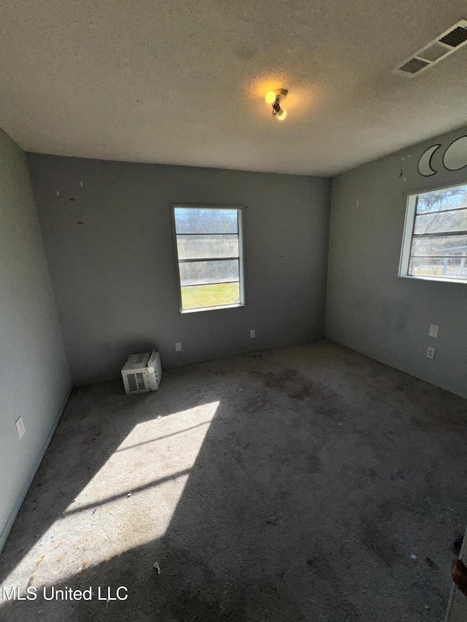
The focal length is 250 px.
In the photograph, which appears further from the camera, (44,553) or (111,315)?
(111,315)

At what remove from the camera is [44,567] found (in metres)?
1.25

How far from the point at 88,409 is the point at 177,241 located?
82.4 inches

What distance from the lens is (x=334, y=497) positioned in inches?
61.4

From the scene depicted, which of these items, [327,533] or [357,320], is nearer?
[327,533]

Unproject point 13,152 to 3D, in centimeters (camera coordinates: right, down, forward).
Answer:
(-186, -134, 211)

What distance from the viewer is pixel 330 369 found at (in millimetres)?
3189

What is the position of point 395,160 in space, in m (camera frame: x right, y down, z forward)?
(1.83, -1.70, 2.81)

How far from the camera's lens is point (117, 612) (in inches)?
42.6

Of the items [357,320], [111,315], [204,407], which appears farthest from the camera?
[357,320]

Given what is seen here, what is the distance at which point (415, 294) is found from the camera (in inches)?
111

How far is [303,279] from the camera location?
12.7 ft

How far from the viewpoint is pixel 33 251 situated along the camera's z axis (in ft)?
7.59

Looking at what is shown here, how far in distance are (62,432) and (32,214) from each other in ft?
6.77

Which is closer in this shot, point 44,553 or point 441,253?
point 44,553

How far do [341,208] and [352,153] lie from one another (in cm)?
93

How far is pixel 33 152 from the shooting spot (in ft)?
7.88

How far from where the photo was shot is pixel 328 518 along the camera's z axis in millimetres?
1438

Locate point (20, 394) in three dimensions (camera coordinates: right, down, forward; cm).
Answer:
(-150, 59, 176)

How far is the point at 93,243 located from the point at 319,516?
3.09m

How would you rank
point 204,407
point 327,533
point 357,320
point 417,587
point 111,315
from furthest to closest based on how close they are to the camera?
point 357,320, point 111,315, point 204,407, point 327,533, point 417,587

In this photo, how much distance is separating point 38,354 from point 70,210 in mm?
1505

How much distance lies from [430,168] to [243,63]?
2250mm
